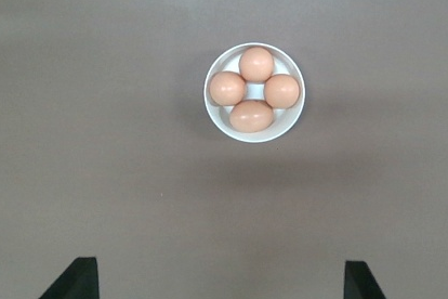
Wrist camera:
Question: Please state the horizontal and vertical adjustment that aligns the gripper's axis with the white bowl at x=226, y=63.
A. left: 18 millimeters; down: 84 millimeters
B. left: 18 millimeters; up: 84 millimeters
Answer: B

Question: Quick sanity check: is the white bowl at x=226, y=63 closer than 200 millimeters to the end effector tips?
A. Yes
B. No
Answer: B

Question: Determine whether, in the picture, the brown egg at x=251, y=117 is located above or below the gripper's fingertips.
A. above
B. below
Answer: A

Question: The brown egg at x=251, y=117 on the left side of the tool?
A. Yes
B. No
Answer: B

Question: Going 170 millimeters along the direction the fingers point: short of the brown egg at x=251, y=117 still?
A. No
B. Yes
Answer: B

